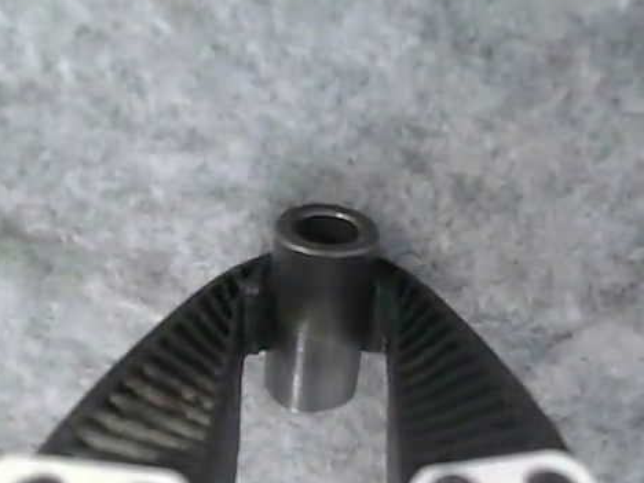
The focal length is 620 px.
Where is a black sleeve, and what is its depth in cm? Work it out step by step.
Location: (321, 321)
Endpoints: (310, 412), (326, 204)
Size in pixels = sqrt((326 - 310)^2 + (412 - 204)^2) = 209 px
Real size ≈ 3.8 cm
Distance from the camera = focal length * real size / size in pixels = 620 * 3.8 / 209 = 11.3 cm
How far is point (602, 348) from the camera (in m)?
0.12
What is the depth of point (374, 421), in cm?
13.2
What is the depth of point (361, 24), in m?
0.10
